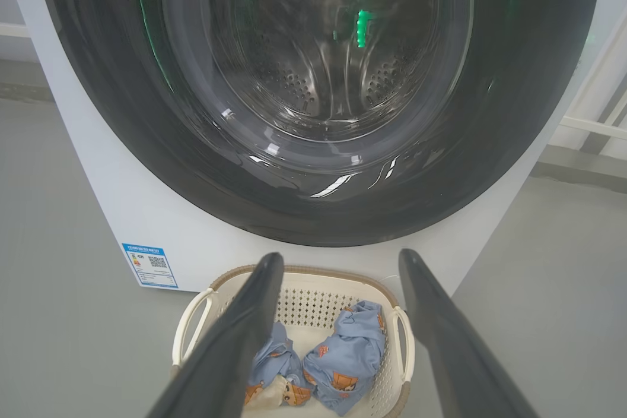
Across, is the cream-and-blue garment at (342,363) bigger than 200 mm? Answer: No.
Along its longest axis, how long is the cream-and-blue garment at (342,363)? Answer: About 150 mm.
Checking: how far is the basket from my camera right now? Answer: About 488 mm.
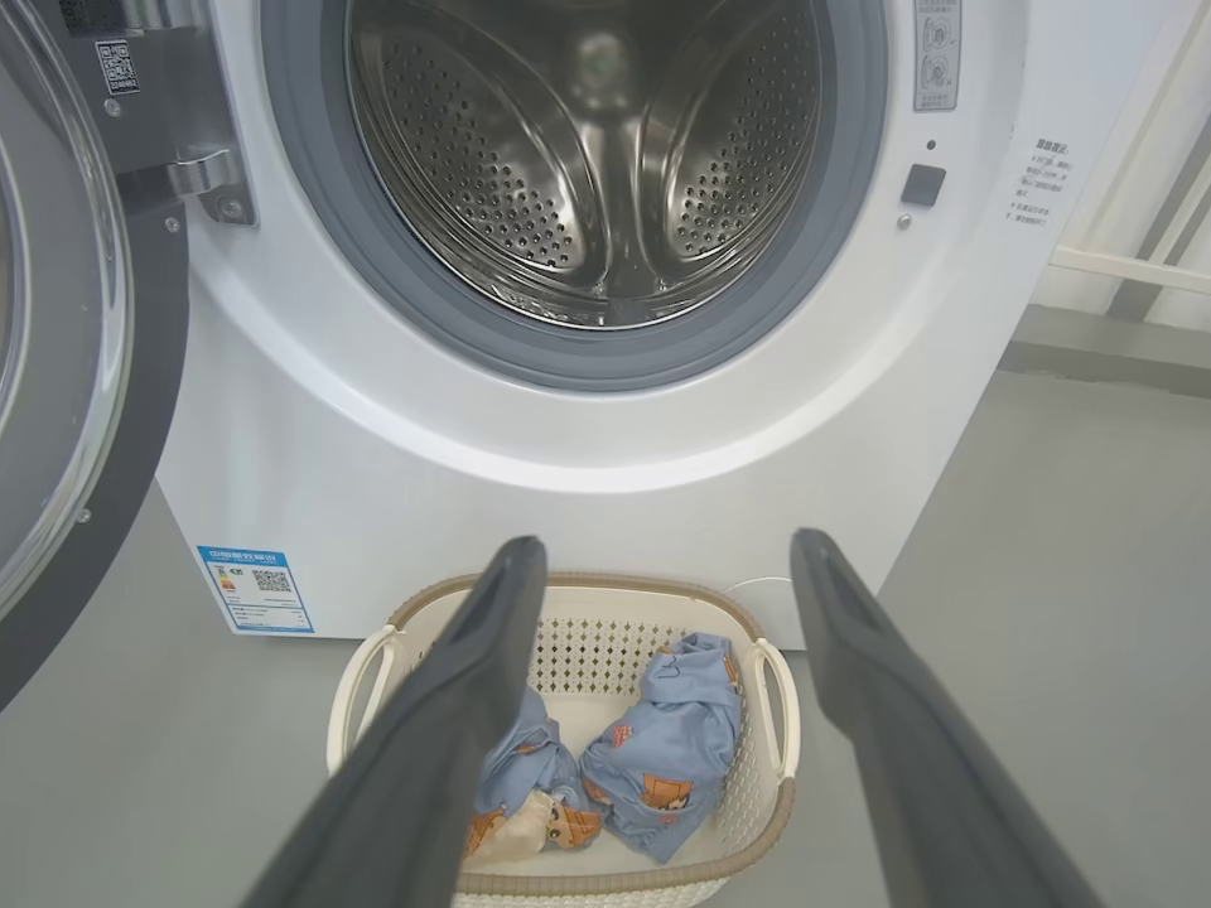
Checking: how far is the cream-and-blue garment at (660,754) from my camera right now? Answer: About 435 mm.
